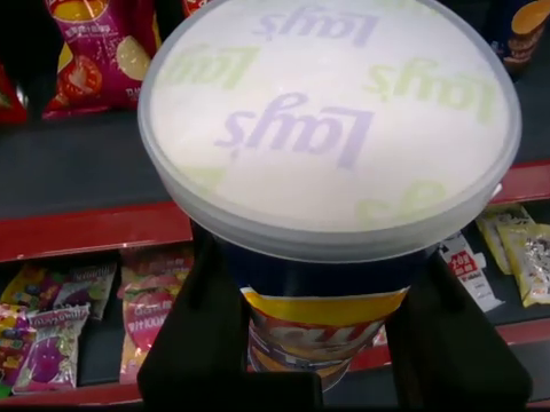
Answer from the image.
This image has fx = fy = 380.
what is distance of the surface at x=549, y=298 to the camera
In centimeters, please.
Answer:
The camera is 68.7 centimeters from the surface at x=549, y=298.
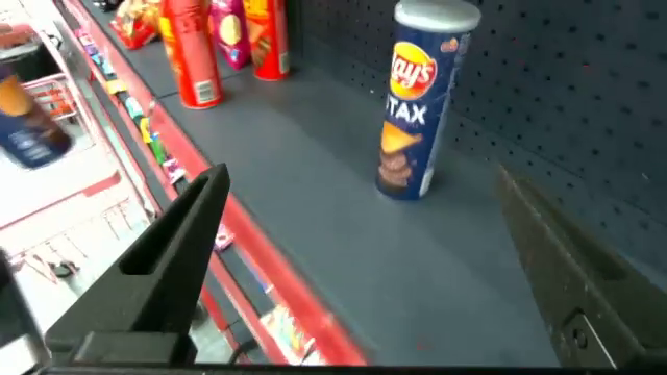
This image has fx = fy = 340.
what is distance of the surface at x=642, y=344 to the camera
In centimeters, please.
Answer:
The camera is 6.3 centimeters from the surface at x=642, y=344.
